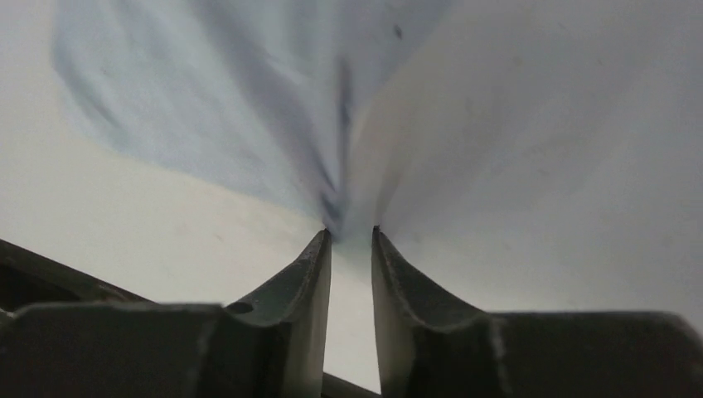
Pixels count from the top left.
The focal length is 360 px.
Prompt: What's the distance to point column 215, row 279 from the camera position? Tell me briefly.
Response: Point column 215, row 279 is at a depth of 168 mm.

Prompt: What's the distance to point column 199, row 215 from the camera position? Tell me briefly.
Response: Point column 199, row 215 is at a depth of 157 mm.

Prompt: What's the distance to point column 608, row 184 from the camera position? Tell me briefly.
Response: Point column 608, row 184 is at a depth of 136 mm.

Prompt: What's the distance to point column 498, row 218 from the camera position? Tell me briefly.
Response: Point column 498, row 218 is at a depth of 145 mm.

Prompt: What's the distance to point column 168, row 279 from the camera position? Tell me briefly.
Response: Point column 168, row 279 is at a depth of 170 mm.

